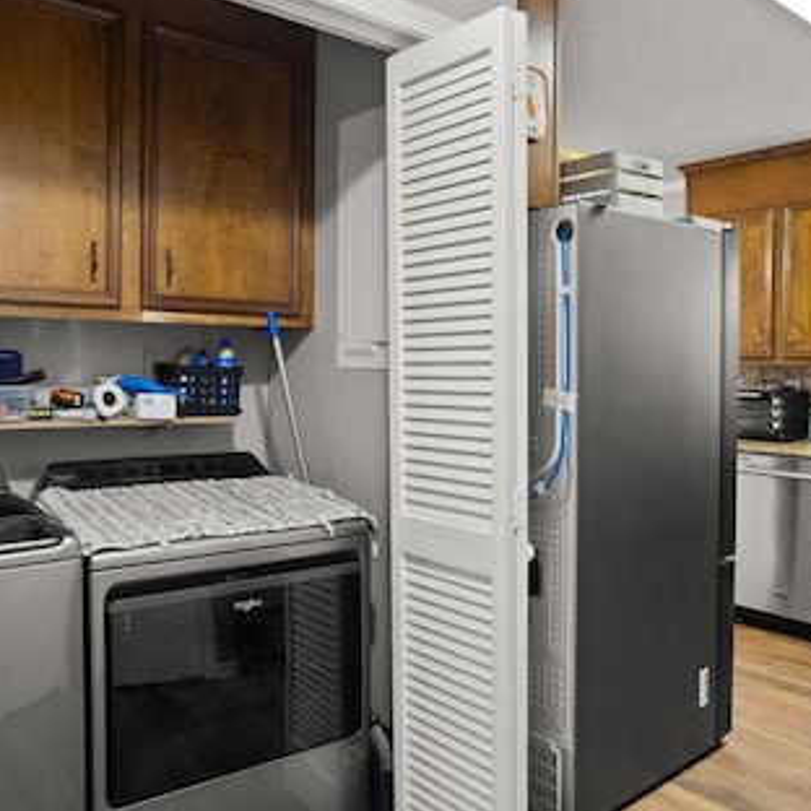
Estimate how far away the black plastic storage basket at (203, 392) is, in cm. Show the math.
Edges: (154, 378), (242, 380)
True span ≈ 25.5 cm
Span in pixels = √((242 − 154)² + (380 − 378)²) = 88 px
Focal length ≈ 850 px
Depth = focal length × true span / span in pixels = 850 × 25.5 / 88 = 246.3 cm
